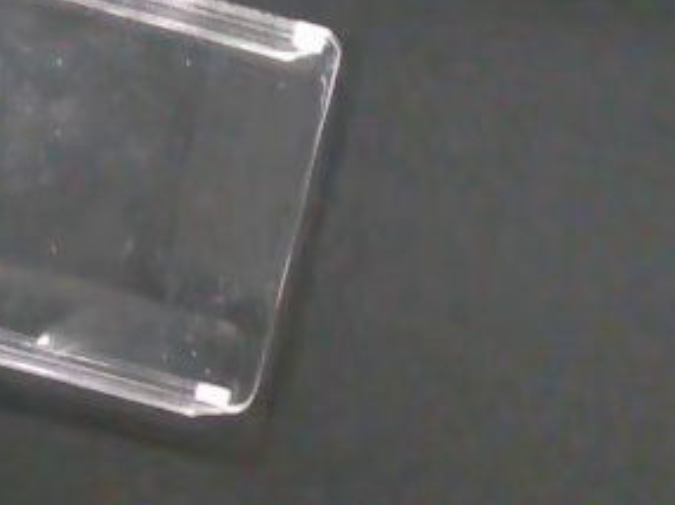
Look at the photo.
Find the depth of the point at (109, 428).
29.7 cm, roughly.

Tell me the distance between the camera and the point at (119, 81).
32.8 cm, roughly.

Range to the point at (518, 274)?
The point at (518, 274) sits about 32.6 cm away.

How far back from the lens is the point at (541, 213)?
I'd say 33.3 cm.

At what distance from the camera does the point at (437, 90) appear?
Around 34.2 cm.

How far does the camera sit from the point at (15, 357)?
Roughly 29.9 cm.

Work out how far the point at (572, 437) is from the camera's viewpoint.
The depth is 31.3 cm.

